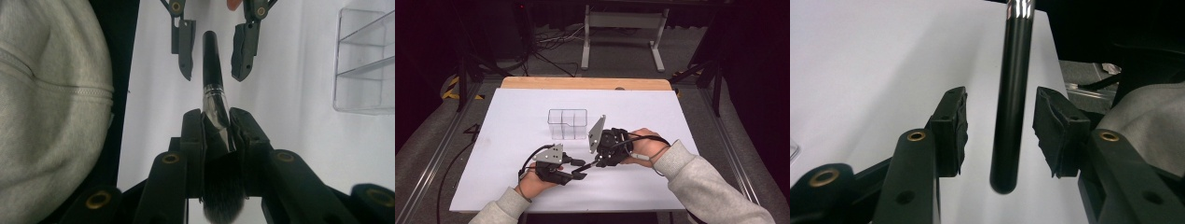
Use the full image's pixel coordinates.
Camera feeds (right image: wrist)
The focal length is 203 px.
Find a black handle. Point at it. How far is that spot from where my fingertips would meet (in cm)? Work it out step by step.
Where the fingertips would meet: pixel (996, 103), depth ~ 10.8 cm
Black handle: pixel (1012, 103), depth ~ 8.7 cm
Ahead = object depth - fingertip depth = 8.7 - 10.8 = -2.1 cm
Right of the fingertips ~ 0.6 cm
Down from the fingertips ~ 0.1 cm
Total distance = sqrt(ahead**2 + right**2 + down**2) = sqrt((-2.1)**2 + 0.6**2 + 0.1**2) = 2.2 cm
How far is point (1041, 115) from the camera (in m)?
0.104
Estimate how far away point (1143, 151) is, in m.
0.227
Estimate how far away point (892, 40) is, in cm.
30.4
